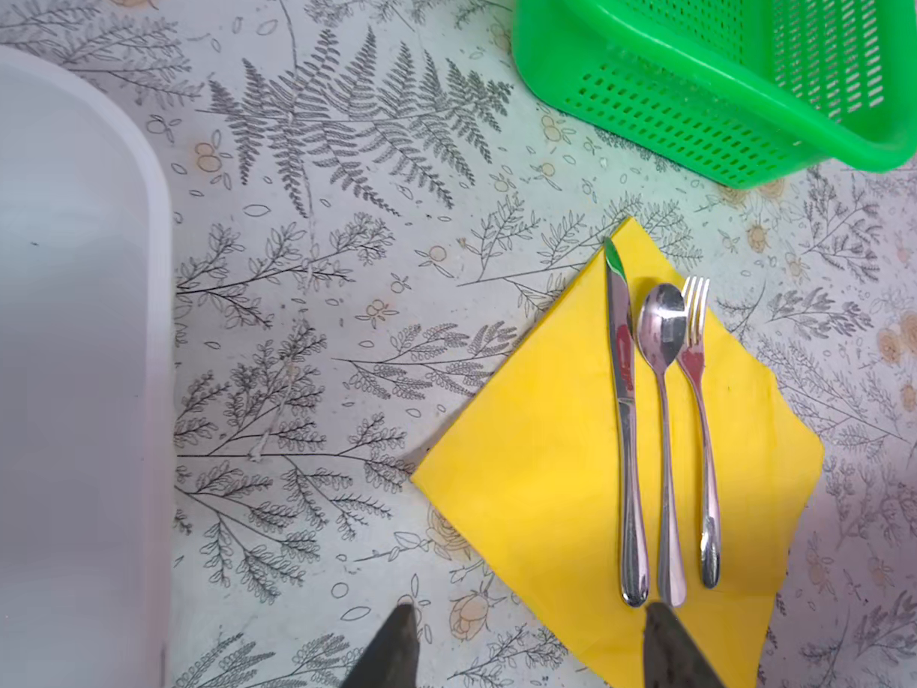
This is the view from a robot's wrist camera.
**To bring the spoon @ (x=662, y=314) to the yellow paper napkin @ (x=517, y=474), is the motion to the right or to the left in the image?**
Left.

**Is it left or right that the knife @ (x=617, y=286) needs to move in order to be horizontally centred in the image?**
Left.

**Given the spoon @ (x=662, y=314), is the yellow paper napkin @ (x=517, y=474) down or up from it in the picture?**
Down.

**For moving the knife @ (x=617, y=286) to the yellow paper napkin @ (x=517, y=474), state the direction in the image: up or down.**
Down.

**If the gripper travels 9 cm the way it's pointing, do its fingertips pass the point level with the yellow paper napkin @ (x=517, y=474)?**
No.

